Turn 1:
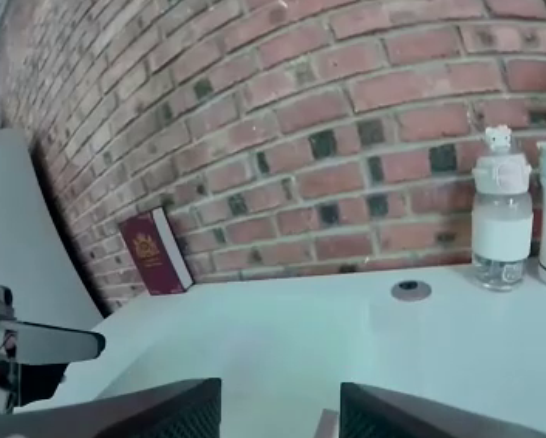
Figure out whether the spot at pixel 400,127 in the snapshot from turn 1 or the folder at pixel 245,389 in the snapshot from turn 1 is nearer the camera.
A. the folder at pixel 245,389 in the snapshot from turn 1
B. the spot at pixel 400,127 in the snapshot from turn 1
A
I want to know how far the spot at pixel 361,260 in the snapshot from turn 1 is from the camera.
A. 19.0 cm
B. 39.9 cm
B
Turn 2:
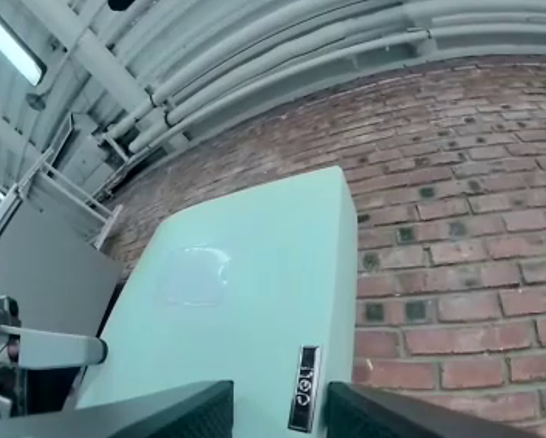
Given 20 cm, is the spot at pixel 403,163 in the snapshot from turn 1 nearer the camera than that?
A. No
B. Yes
A
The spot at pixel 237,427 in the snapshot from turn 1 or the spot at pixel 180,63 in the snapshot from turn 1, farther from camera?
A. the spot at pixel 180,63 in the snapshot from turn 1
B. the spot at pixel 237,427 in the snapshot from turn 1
A
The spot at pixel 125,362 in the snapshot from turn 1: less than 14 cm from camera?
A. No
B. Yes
A
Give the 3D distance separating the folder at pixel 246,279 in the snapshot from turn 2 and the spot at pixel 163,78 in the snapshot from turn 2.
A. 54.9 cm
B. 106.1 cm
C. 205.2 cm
C
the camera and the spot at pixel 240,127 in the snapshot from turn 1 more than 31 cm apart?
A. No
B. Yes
B
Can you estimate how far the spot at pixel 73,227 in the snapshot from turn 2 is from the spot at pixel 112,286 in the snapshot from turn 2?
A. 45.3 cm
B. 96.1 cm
B
